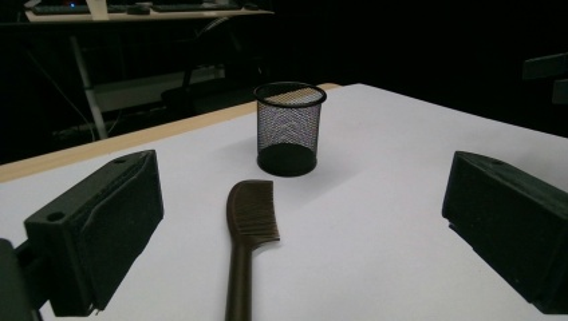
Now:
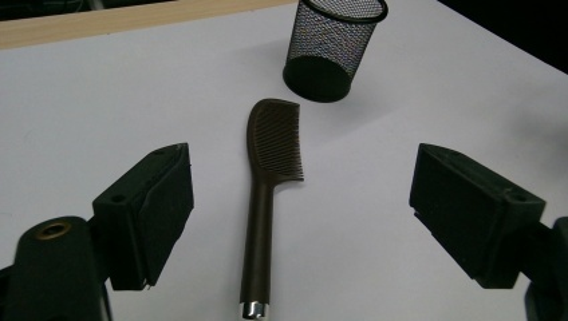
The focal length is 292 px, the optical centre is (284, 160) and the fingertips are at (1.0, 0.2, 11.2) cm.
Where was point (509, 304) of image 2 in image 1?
out of view
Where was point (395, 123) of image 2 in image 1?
[363, 182]
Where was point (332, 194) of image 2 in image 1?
[310, 248]
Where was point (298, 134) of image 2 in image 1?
[272, 204]
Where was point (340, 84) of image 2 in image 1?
[307, 159]
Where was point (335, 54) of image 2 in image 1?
[297, 136]
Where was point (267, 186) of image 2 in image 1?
[245, 247]
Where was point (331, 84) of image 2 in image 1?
[298, 161]
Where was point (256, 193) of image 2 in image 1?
[235, 255]
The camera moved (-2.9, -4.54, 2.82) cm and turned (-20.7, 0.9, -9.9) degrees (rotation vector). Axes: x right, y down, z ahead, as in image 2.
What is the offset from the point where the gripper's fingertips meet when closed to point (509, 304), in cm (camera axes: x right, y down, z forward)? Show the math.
Match in image 1: out of view, so can't triangulate
Estimated depth ≈ 22.1 cm
Right of the camera ≈ 17.3 cm
Down from the camera ≈ 11.0 cm
From the fingertips = (right, down, depth) - fingertips = (17.3, 11.0, 22.1) - (1.0, 0.2, 11.2) = (16.3, 10.8, 10.9) cm
Would the fingertips close on that exact spot? no
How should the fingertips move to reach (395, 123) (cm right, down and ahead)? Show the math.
Match in image 1: (363, 182)
Lens distortion: small
Corrected for the turn = (363, 182) rotated by (20.7, -0.9, 9.9) degrees = (365, 88)
Parallax in y = 88 - 123 = -35 px
Pixels from centre = 88 - 160 = -72 px
Depth = (focal length × move down - pixels from centre × move ahead) / parallax = (292 × (-4.54) - (-72) × 2.82) / (-35) = (-1325.68 - (-203.04)) / (-35) = -1122.64 / (-35) = 32.1 cm
Right of the camera = (x - centre x) × depth / focal length = (395 - 284) × 32.1 / 292 = 12.2 cm
Down from the camera = (y - centre y) × depth / focal length = (123 - 160) × 32.1 / 292 = -4.1 cm
From the fingertips = (right, down, depth) - fingertips = (12.2, -4.1, 32.1) - (1.0, 0.2, 11.2) = (11.2, -4.3, 20.9) cm
Would the fingertips close on that exact spot? no
